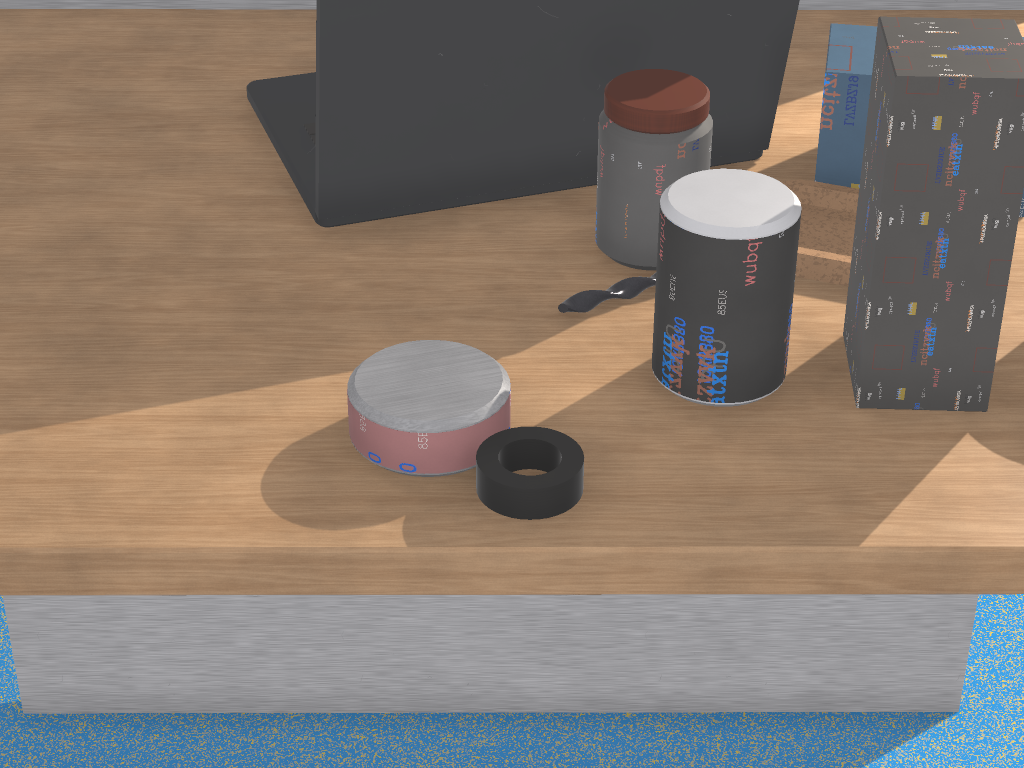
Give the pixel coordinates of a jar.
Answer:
(646, 156)

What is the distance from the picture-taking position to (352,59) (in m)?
1.145

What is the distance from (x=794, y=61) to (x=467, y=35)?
0.372m

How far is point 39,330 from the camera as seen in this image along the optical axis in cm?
112.8

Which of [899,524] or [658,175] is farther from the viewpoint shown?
[658,175]

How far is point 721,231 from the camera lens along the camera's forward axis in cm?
100.4

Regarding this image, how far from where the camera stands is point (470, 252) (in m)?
1.206

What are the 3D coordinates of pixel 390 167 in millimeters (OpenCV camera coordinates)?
(-75, -133, 1212)

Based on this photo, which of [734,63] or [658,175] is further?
[734,63]

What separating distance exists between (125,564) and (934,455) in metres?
0.417

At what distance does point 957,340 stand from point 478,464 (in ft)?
0.866

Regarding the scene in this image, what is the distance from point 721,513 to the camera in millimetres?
984

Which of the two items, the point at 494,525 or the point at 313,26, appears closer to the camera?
the point at 494,525

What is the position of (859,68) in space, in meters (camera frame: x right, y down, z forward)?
(0.215, -0.196, 1.220)

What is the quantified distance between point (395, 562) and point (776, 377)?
0.242m

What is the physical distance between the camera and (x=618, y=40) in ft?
3.938

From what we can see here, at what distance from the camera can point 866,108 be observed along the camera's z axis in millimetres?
1224

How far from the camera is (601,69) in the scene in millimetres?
1212
